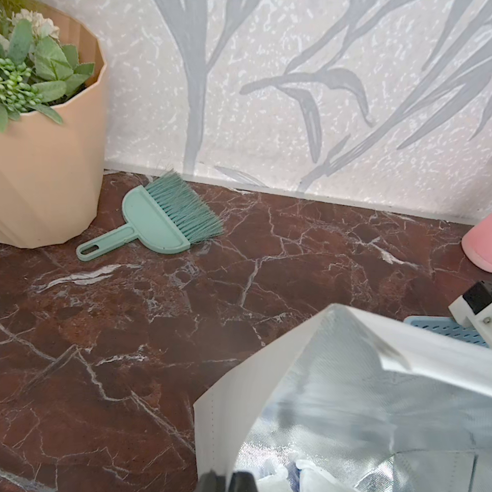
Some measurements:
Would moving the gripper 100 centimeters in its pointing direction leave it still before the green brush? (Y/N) N.
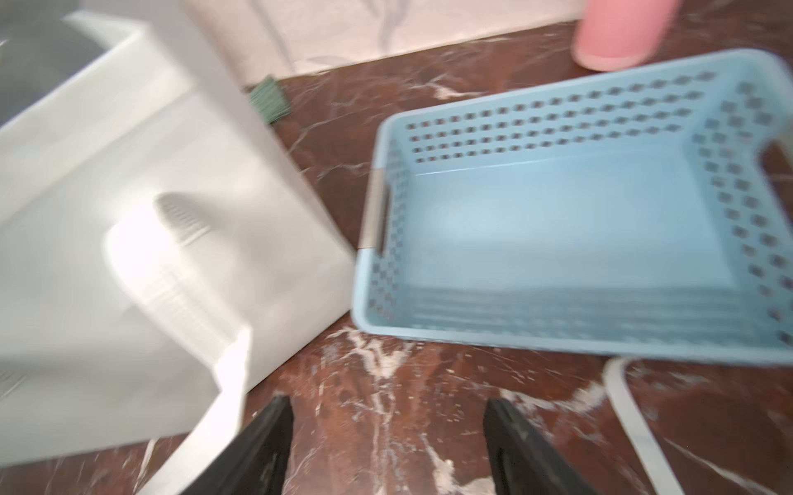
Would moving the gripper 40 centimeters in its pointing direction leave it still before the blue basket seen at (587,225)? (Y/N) N.
